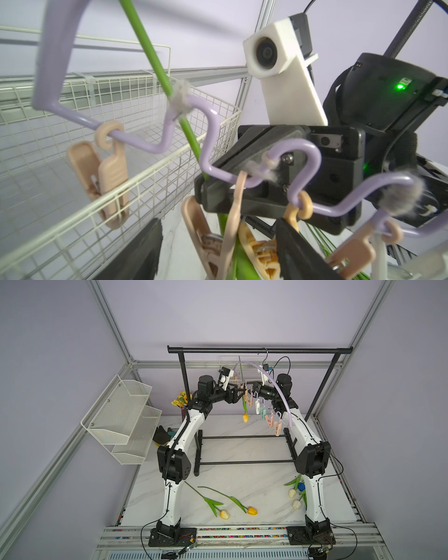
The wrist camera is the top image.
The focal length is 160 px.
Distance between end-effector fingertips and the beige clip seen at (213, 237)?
Right now, the beige clip seen at (213, 237) is 0.8 centimetres from the gripper tips.
